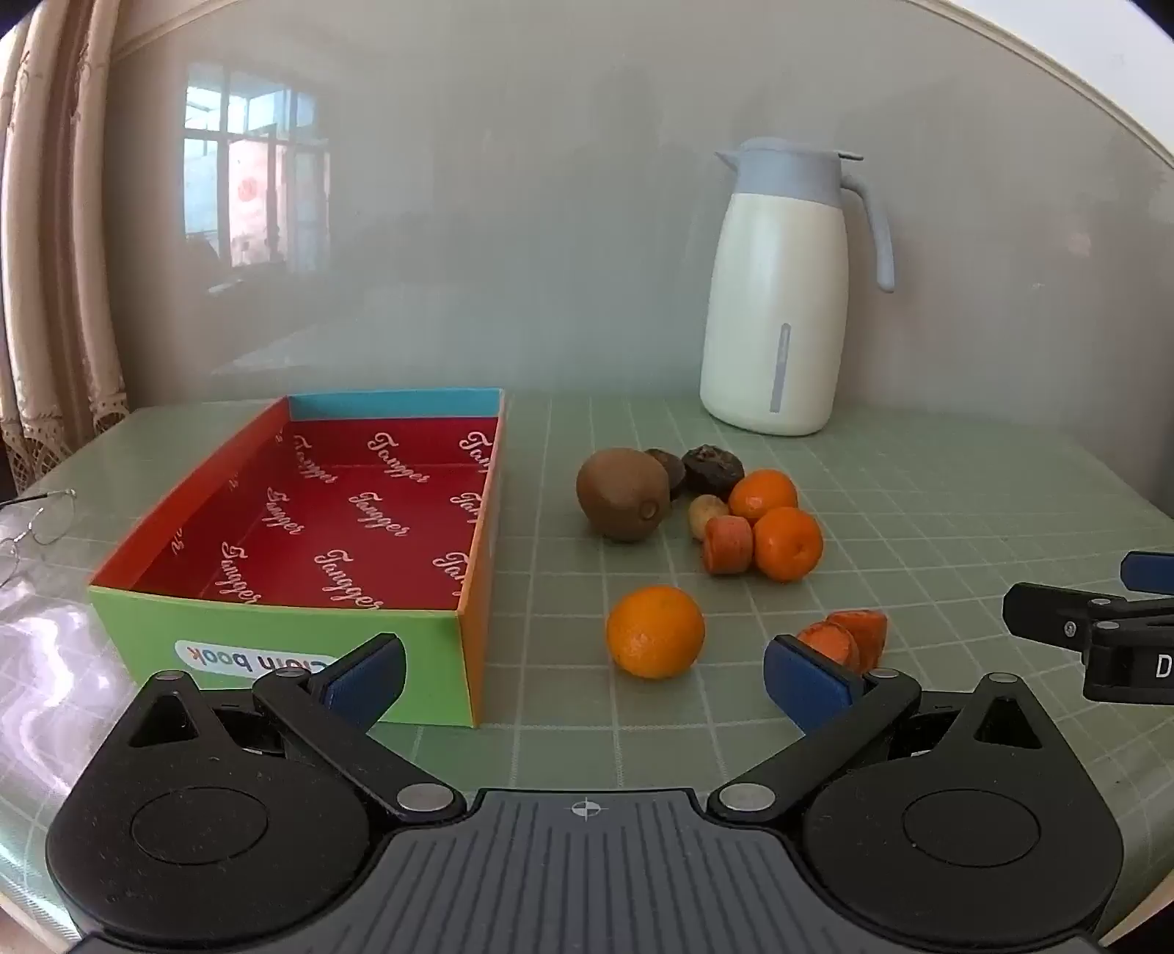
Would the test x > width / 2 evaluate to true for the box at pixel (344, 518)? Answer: no
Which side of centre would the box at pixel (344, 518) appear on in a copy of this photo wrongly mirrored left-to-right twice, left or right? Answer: left
